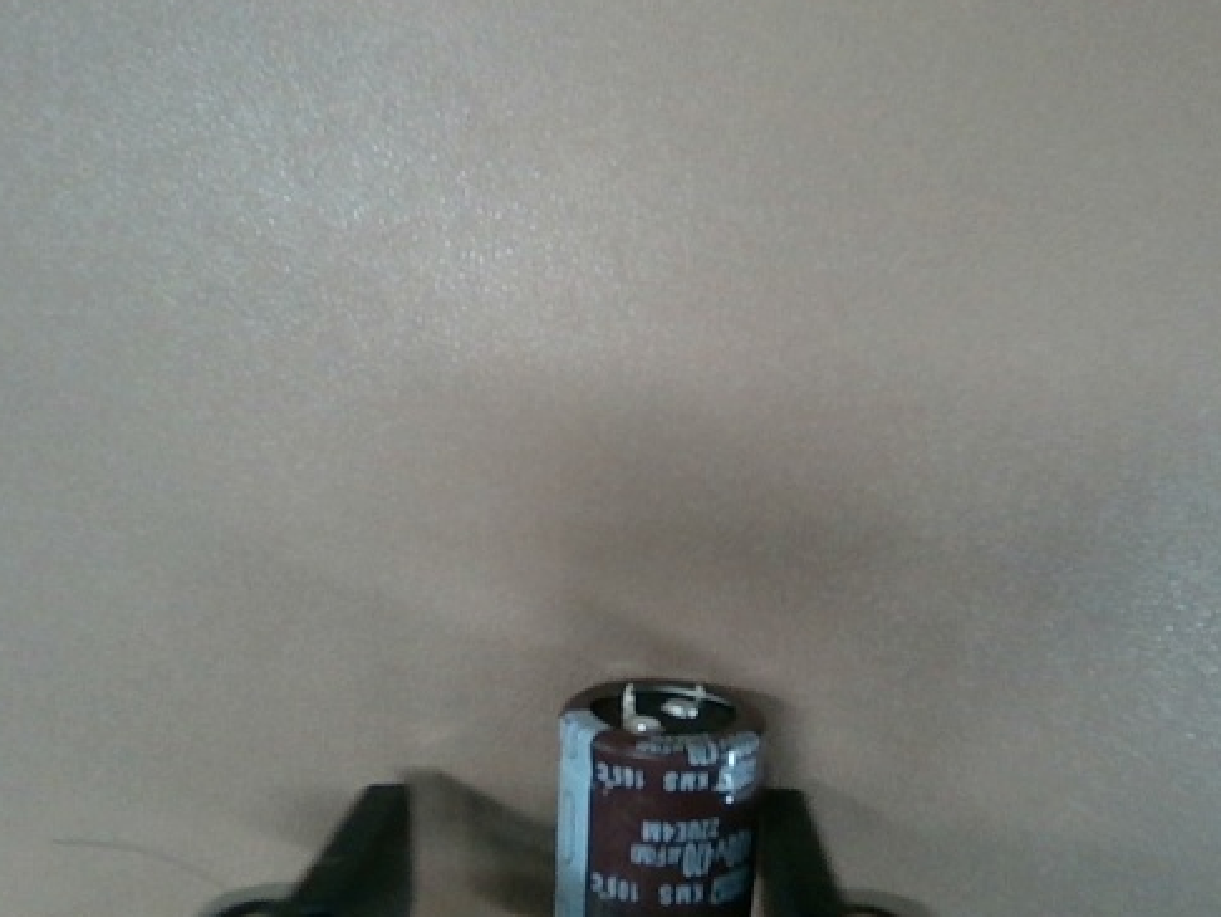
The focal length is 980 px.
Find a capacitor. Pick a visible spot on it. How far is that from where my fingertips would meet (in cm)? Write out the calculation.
Where the fingertips would meet: at (582, 868), depth ≈ 16.4 cm
Capacitor: at (662, 780), depth ≈ 13.1 cm
Forward = object depth − fingertip depth = 13.1 − 16.4 = -3.3 cm
Right of the fingertips ≈ 1.3 cm
Down from the fingertips ≈ -2.5 cm
Straight-line distance = √(forward² + right² + down²) = √((-3.3)² + 1.3² + (-2.5)²) = 4.3 cm
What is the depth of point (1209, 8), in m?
0.140
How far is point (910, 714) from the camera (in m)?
0.155
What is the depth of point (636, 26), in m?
0.143
